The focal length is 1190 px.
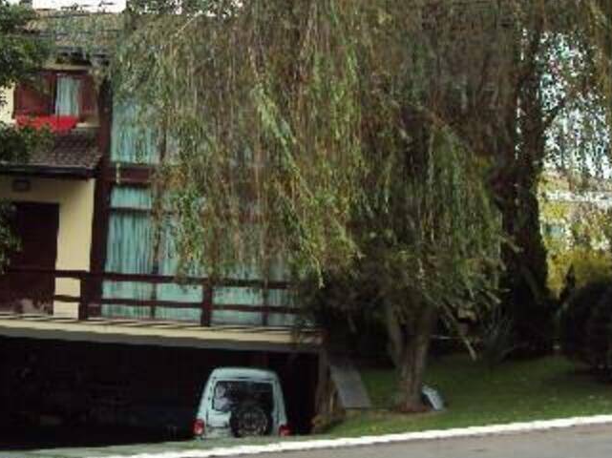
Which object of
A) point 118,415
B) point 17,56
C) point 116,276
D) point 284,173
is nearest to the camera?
point 284,173

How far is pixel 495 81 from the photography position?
14.2 meters

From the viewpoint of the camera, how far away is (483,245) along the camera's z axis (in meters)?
14.0

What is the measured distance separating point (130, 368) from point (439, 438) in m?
15.2

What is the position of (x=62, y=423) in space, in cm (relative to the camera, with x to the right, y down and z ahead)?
(-563, 448, 2760)

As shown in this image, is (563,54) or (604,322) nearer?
(563,54)

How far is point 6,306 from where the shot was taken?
23.3 metres

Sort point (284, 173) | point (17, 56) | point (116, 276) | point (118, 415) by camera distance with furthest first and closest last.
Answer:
1. point (118, 415)
2. point (116, 276)
3. point (17, 56)
4. point (284, 173)

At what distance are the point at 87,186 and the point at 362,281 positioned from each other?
10.7m

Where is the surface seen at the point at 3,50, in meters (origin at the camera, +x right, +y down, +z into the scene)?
(-4.06, -2.40, 15.74)

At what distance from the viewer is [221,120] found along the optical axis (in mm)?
12770

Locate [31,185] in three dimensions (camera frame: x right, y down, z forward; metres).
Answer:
(-5.64, -0.89, 24.23)

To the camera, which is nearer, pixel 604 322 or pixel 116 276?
pixel 604 322

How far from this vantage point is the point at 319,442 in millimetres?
14146

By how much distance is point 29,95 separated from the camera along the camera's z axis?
2387 centimetres

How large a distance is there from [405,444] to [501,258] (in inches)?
122

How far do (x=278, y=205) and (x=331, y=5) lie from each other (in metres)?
2.21

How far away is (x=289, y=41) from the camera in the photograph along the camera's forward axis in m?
12.8

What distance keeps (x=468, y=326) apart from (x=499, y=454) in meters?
9.07

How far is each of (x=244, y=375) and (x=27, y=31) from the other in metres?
6.42

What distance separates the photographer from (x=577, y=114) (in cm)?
1416

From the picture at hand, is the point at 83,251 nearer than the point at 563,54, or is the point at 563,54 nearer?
the point at 563,54

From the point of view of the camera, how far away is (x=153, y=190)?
1360cm
